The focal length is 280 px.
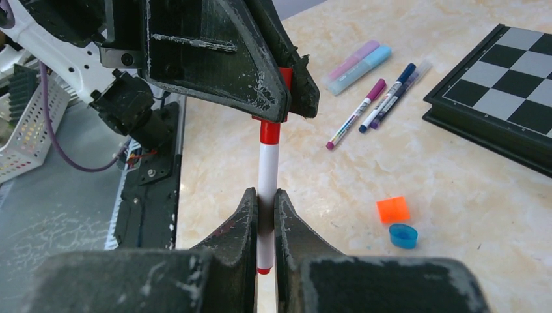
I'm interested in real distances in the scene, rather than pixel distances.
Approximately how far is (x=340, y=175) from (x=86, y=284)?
360mm

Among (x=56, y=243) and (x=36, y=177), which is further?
(x=36, y=177)

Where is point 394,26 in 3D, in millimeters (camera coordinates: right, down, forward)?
(212, -238, 503)

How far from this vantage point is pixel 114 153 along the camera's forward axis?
562 millimetres

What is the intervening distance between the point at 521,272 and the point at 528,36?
0.29 metres

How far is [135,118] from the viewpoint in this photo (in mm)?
465

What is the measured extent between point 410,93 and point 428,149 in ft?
0.33

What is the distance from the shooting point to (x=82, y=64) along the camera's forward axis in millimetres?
399

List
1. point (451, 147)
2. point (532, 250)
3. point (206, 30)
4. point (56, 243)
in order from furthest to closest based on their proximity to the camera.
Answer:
point (56, 243), point (451, 147), point (532, 250), point (206, 30)

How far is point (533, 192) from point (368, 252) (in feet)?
0.58

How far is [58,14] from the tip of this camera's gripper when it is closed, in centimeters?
21.4

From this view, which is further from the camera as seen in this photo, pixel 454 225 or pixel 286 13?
pixel 286 13

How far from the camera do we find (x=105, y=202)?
1.665 ft

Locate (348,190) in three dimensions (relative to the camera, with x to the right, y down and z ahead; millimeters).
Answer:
(93, 40, 361)

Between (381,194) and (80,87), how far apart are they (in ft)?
1.46

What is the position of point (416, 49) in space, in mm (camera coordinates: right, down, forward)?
(227, -176, 452)

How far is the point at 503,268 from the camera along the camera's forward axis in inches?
10.26

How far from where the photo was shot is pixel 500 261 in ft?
0.87

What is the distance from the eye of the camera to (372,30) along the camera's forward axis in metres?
0.52

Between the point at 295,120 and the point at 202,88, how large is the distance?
0.34 meters

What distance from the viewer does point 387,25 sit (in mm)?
510

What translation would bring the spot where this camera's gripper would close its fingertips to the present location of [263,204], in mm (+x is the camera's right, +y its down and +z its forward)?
(-2, 0, -22)

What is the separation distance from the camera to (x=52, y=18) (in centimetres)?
21.6

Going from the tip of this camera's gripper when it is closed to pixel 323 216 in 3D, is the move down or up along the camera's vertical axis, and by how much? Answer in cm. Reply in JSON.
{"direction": "down", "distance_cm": 5.2}

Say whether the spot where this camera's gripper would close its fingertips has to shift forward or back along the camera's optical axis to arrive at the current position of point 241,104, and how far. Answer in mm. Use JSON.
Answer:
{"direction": "back", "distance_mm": 32}

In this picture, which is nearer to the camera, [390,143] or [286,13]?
[390,143]

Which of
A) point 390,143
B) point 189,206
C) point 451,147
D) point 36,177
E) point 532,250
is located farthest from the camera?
point 36,177
